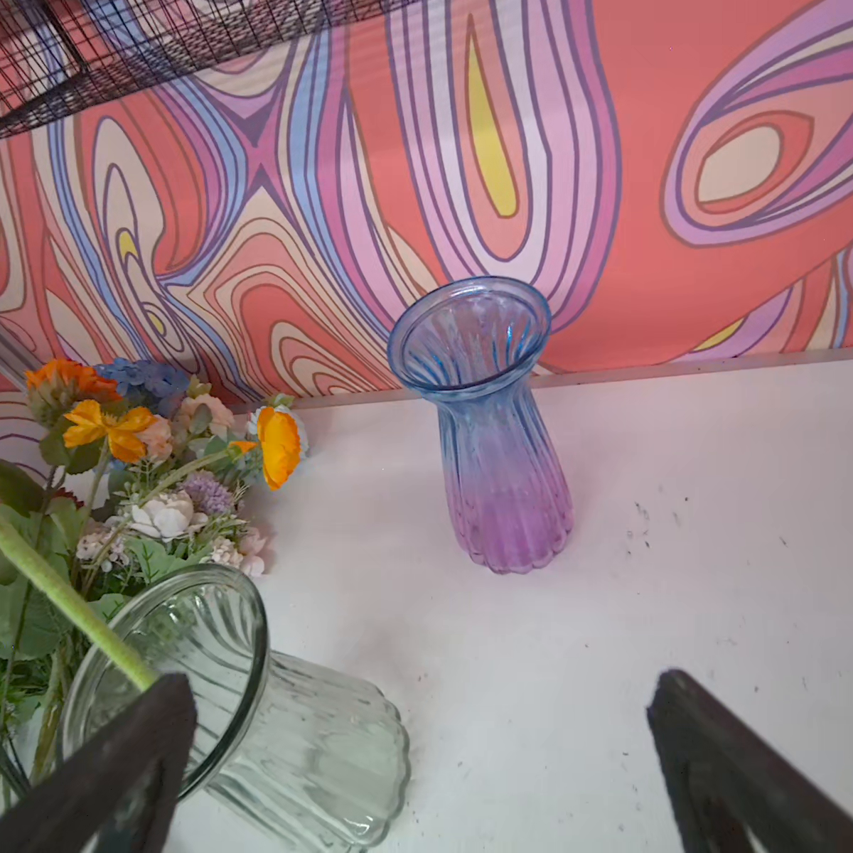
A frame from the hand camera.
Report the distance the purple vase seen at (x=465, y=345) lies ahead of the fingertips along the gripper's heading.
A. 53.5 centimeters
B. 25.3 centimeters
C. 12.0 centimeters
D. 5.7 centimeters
B. 25.3 centimeters
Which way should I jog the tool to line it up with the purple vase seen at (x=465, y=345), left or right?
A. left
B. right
B. right
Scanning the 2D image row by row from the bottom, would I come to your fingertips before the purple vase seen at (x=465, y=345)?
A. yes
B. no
A. yes
